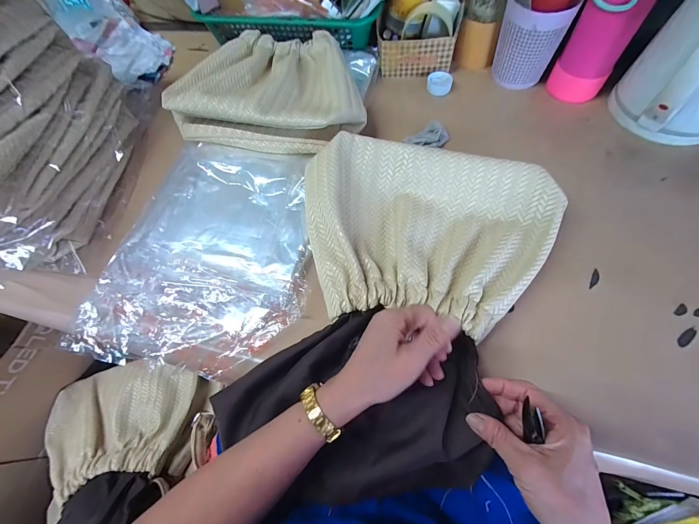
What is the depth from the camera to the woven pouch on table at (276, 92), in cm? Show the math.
Edges: (161, 97), (362, 97)
Physical span across the view ≈ 32.5 cm
Span in the image = 362 - 161 = 201 px
Focal length ≈ 310 px
Distance from the camera = focal length * physical span / span in the image = 310 * 32.5 / 201 = 50.1 cm
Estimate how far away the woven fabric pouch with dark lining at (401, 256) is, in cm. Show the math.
Edges: (434, 149), (328, 504)
Physical span across the view ≈ 41.9 cm
Span in the image = sqrt((434 - 328)^2 + (504 - 149)^2) = 370 px
Distance from the camera = focal length * physical span / span in the image = 310 * 41.9 / 370 = 35.1 cm
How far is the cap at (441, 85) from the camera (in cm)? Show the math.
Edges: (426, 83), (452, 83)
Physical span across the view ≈ 4.6 cm
Span in the image = 452 - 426 = 26 px
Distance from the camera = focal length * physical span / span in the image = 310 * 4.6 / 26 = 54.8 cm
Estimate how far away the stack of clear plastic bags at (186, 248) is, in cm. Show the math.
Edges: (78, 307), (301, 307)
Physical span across the view ≈ 30.3 cm
Span in the image = 301 - 78 = 223 px
Distance from the camera = focal length * physical span / span in the image = 310 * 30.3 / 223 = 42.1 cm
